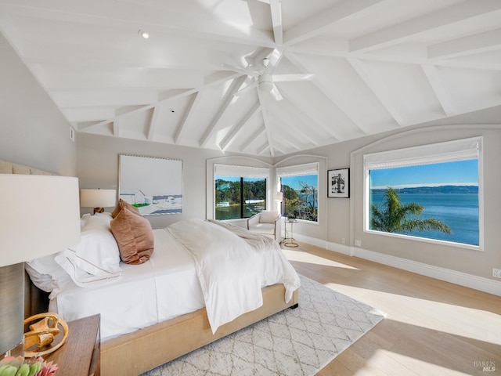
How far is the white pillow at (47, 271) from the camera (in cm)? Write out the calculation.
Edges: (35, 259), (51, 292)
Physical span ~ 24.8 cm
Apparent span = sqrt((51 - 35)**2 + (292 - 259)**2) = 37 px
Focal length ~ 200 px
Depth = focal length * physical span / apparent span = 200 * 24.8 / 37 = 134.1 cm
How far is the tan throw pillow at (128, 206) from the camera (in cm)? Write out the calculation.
Edges: (111, 216), (139, 213)
Physical span ~ 31.1 cm
Apparent span = sqrt((139 - 111)**2 + (216 - 213)**2) = 28 px
Depth = focal length * physical span / apparent span = 200 * 31.1 / 28 = 222.1 cm
